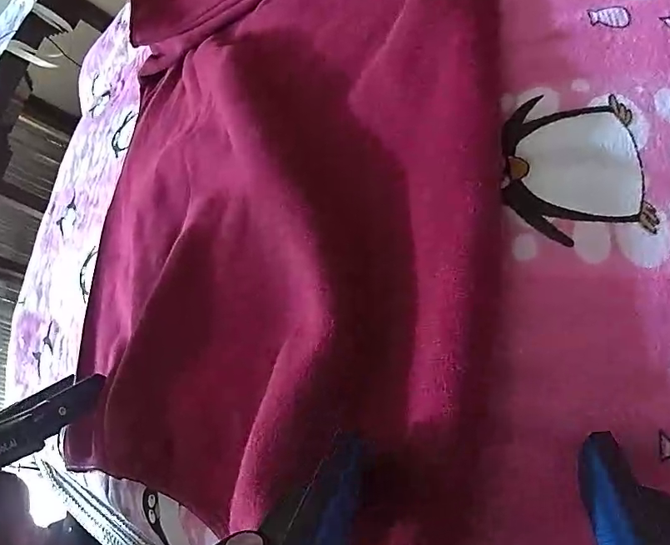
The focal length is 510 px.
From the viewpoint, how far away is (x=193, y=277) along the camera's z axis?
237mm

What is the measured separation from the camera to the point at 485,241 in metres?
0.137

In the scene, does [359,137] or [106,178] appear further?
[106,178]

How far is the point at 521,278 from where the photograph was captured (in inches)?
5.17

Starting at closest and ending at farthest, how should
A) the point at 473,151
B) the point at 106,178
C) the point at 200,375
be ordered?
the point at 473,151 → the point at 200,375 → the point at 106,178

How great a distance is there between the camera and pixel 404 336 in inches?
5.72

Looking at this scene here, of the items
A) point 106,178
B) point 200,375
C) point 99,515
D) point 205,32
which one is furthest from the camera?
point 106,178

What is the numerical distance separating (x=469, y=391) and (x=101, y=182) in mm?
449

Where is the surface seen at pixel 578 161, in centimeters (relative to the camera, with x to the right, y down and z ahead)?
(6.8, -3.3, 13.4)

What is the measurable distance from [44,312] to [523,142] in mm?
501

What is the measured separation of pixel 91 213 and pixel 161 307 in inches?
10.98

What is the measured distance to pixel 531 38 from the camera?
15.9cm

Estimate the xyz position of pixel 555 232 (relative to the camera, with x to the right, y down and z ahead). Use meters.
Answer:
(0.059, -0.011, 0.130)

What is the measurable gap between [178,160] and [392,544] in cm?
25.5

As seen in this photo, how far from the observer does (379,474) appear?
0.131m

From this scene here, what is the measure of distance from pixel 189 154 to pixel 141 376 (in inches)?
5.31

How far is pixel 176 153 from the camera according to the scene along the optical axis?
30.6 centimetres

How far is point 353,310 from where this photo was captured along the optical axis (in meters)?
0.156

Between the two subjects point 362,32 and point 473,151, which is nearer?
point 473,151

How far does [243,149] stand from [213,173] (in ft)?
0.160

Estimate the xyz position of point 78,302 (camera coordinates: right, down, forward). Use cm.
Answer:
(-23.2, 2.1, 41.8)

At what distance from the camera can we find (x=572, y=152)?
0.136 meters
